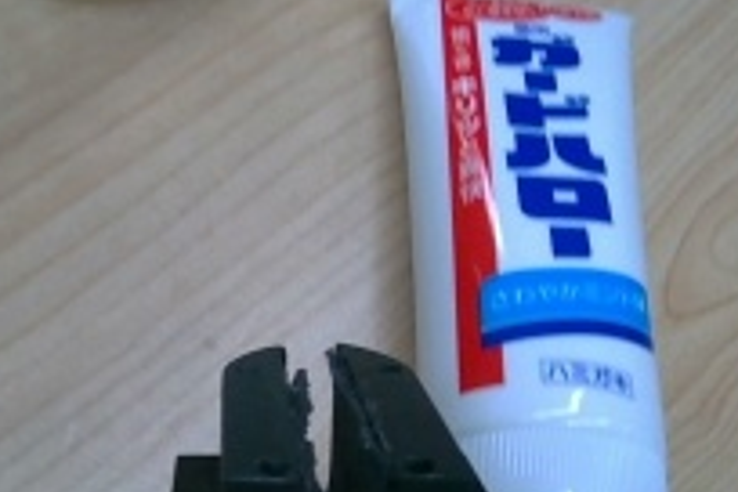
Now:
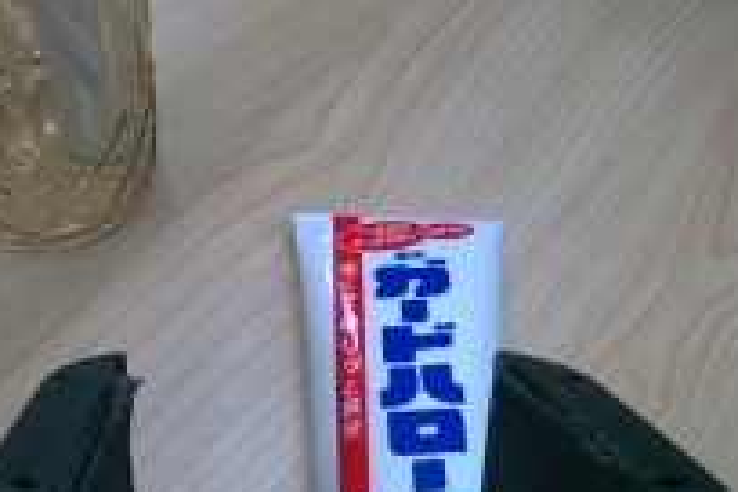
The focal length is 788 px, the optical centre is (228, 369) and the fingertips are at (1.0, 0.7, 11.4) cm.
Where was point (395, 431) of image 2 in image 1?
[527, 194]
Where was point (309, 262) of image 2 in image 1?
[408, 32]
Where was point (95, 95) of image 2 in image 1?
out of view
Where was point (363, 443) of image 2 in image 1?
[486, 204]
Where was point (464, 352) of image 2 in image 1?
[602, 127]
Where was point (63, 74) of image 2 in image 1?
out of view
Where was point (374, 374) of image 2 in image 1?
[497, 135]
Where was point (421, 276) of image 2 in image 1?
[546, 50]
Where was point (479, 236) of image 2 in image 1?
[608, 25]
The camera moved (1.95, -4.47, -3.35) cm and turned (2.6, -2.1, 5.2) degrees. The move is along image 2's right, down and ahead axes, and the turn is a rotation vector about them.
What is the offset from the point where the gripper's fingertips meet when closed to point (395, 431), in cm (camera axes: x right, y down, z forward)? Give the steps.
In image 1: (527, 194)
Lens distortion: small
With the camera's turn undone = (527, 194) rotated by (-2.6, 2.1, -5.2) degrees = (542, 201)
Shift in y = 201 - 431 = -230 px
Pixels from centre = 201 - 369 = -168 px
Depth = (focal length × move down - pixels from centre × move ahead) / shift = (788 × (-4.47) - (-168) × (-3.35)) / (-230) = (-3522.36 - 562.8) / (-230) = -4085.16 / (-230) = 17.8 cm
Right of the camera = (x - centre x) × depth / focal length = (395 - 228) × 17.8 / 788 = 3.8 cm
Down from the camera = (y - centre y) × depth / focal length = (431 - 369) × 17.8 / 788 = 1.4 cm
Offset = (right, down, depth) - fingertips = (3.8, 1.4, 17.8) - (1.0, 0.7, 11.4) = (2.8, 0.7, 6.4) cm
Between the fingers? no
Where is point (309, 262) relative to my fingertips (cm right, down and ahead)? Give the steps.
In image 1: (408, 32)
Lens distortion: small
With the camera's turn undone = (408, 32) rotated by (-2.6, 2.1, -5.2) degrees = (405, 55)
Shift in y = 55 - 262 = -207 px
Pixels from centre = 55 - 369 = -314 px
Depth = (focal length × move down - pixels from centre × move ahead) / shift = (788 × (-4.47) - (-314) × (-3.35)) / (-207) = (-3522.36 - 1051.9) / (-207) = -4574.26 / (-207) = 22.1 cm
Right of the camera = (x - centre x) × depth / focal length = (309 - 228) × 22.1 / 788 = 2.3 cm
Down from the camera = (y - centre y) × depth / focal length = (262 - 369) × 22.1 / 788 = -3.0 cm
Offset = (right, down, depth) - fingertips = (2.3, -3.0, 22.1) - (1.0, 0.7, 11.4) = (1.3, -3.7, 10.7) cm
Between the fingers? no
